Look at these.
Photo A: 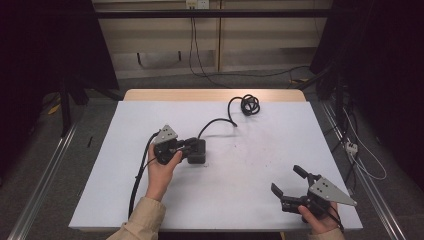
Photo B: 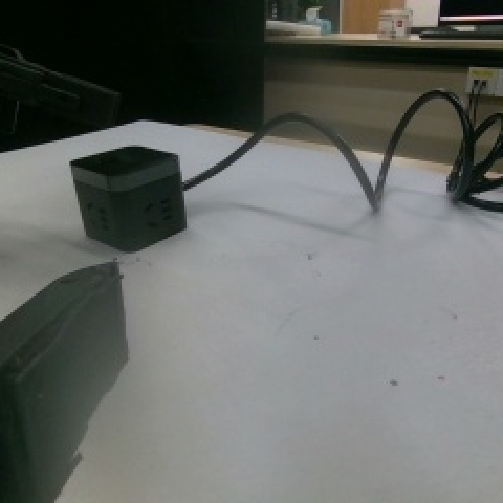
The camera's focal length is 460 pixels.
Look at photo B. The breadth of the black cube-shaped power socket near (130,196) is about 7.4 cm.
